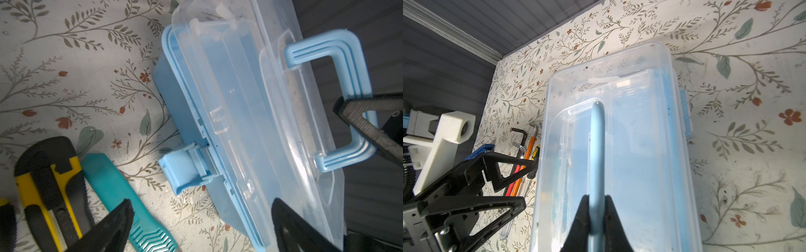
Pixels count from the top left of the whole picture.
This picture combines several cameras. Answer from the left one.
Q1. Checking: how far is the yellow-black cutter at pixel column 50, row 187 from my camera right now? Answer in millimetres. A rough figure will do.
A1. About 119 millimeters from the camera.

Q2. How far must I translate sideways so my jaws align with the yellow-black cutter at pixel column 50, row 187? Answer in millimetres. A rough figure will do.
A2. Around 127 millimeters left.

